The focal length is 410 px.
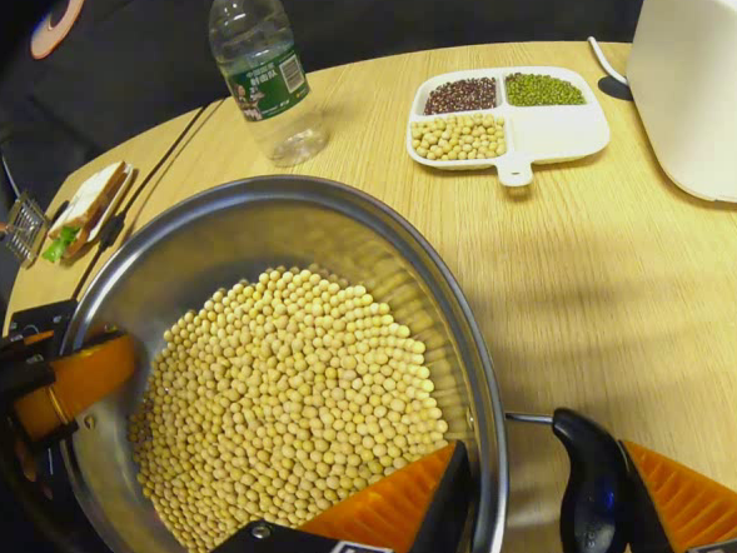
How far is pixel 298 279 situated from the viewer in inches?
9.89

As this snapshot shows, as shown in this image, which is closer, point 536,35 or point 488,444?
point 488,444

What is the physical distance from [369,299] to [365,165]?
18.8cm

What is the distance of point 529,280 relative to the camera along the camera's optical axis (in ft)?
0.812

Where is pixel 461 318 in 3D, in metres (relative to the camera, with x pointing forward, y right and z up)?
(0.140, 0.032, -0.016)

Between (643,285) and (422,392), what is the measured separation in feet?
0.528

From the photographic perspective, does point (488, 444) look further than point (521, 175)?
No

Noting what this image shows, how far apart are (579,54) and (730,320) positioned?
1.464 ft

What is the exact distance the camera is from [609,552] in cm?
7.9

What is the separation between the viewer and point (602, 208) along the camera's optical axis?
26.6 centimetres

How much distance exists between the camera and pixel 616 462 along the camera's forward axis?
0.100 metres

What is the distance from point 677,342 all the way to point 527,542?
161 mm

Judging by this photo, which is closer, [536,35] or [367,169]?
[367,169]

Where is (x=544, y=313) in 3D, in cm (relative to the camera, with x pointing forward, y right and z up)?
(23.1, 10.6, -2.5)

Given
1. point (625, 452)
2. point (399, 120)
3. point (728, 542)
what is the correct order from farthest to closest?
point (399, 120) → point (625, 452) → point (728, 542)

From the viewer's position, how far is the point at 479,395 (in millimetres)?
122

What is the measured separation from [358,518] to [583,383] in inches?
6.34

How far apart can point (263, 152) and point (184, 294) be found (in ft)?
0.656

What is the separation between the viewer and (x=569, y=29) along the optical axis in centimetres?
47.8

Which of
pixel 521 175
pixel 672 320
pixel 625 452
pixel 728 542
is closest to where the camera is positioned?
pixel 728 542

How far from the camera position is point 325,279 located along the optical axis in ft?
0.811

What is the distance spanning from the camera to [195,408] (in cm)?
23.1

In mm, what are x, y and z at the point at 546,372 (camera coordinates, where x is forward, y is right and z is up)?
(208, 97, -61)
